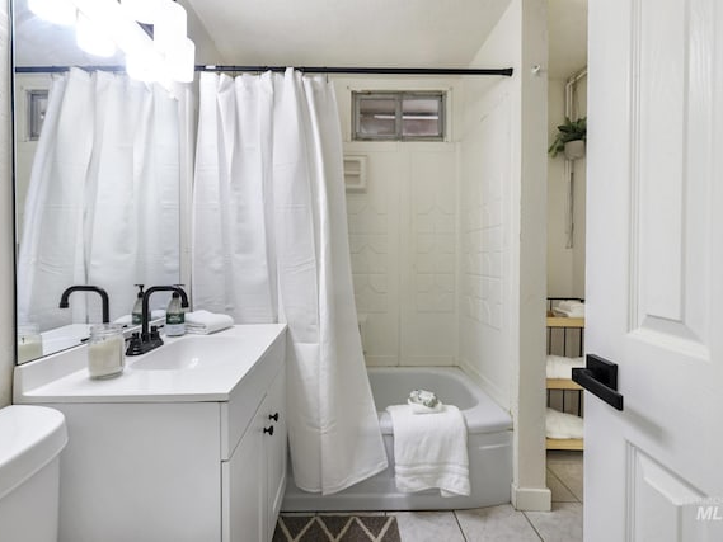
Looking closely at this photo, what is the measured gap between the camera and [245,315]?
1804 mm

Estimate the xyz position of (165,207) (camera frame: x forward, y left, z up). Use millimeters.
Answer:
(1679, 915, 297)

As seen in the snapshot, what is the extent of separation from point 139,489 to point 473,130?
2425 millimetres

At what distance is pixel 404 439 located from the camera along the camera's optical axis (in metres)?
1.72

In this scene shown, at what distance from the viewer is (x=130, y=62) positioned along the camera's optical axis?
131 cm

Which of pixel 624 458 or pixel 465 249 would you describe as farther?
pixel 465 249

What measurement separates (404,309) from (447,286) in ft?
1.16

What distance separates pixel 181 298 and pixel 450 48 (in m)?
2.13

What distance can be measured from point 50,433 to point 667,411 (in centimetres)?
108

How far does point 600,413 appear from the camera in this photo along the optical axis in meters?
0.72

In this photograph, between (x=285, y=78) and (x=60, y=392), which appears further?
(x=285, y=78)

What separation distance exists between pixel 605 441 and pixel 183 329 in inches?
59.6

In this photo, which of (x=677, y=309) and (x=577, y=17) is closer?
(x=677, y=309)

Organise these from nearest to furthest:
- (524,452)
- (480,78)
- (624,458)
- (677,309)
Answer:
(677,309) < (624,458) < (524,452) < (480,78)

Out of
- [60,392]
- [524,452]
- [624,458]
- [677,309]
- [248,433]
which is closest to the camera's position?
[677,309]

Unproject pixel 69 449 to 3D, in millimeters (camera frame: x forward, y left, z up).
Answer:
(844, 689, -422)

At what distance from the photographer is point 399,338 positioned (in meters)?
2.63

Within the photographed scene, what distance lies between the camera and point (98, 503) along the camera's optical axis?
842 millimetres

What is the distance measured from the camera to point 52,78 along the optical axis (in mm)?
998

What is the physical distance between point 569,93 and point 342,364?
2.50 m

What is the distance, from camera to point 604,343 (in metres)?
0.71

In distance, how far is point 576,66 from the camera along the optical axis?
246 centimetres

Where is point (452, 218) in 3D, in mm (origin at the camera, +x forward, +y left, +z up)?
(2612, -657, 375)
